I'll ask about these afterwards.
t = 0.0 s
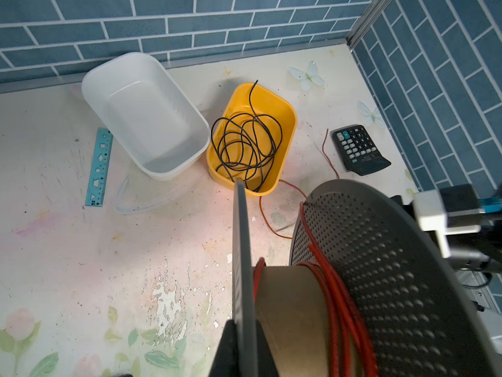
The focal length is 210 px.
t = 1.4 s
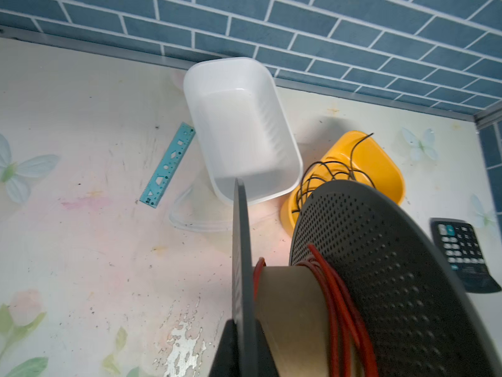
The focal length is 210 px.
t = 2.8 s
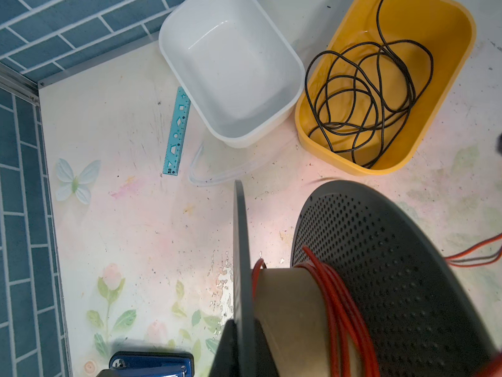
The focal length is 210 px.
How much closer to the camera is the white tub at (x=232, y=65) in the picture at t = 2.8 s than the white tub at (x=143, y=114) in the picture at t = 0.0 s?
74 millimeters

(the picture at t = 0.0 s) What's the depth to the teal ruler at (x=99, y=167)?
426 millimeters

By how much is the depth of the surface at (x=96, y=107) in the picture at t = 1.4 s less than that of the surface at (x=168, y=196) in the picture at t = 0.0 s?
75 millimeters

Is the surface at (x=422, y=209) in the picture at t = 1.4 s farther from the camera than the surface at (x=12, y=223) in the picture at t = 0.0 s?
yes

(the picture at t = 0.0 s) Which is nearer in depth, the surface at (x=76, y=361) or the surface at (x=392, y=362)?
the surface at (x=392, y=362)

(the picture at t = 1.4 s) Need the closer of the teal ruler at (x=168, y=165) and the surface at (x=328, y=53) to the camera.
the teal ruler at (x=168, y=165)

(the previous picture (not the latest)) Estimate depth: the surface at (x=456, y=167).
579 millimeters

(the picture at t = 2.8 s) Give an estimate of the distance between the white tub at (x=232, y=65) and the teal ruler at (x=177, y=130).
151 millimeters

